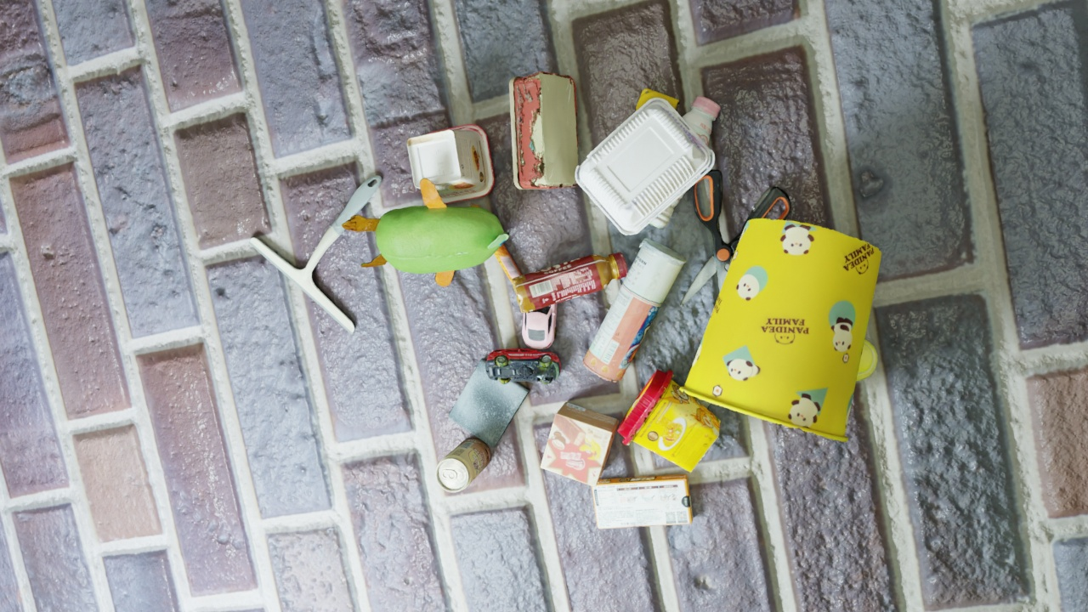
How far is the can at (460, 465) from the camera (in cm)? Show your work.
Edge pixels: (484, 442), (442, 486)
Physical size ~ 9.9 cm
Size in the image = sqrt((484 - 442)**2 + (486 - 442)**2) = 61 px
Focal length ~ 780 px
Depth = focal length * physical size / size in the image = 780 * 9.9 / 61 = 126.6 cm
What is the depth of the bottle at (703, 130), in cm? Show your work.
Edge pixels: (705, 97), (665, 226)
Physical size ~ 20.0 cm
Size in the image = sqrt((705 - 665)**2 + (226 - 97)**2) = 135 px
Depth = focal length * physical size / size in the image = 780 * 20.0 / 135 = 115.6 cm
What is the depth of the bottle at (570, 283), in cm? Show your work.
Edge pixels: (516, 297), (627, 264)
Physical size ~ 17.8 cm
Size in the image = sqrt((627 - 516)**2 + (297 - 264)**2) = 116 px
Depth = focal length * physical size / size in the image = 780 * 17.8 / 116 = 119.7 cm
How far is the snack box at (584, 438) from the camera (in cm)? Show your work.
Edge pixels: (589, 409), (567, 477)
Physical size ~ 11.3 cm
Size in the image = sqrt((589 - 567)**2 + (477 - 409)**2) = 71 px
Depth = focal length * physical size / size in the image = 780 * 11.3 / 71 = 124.1 cm
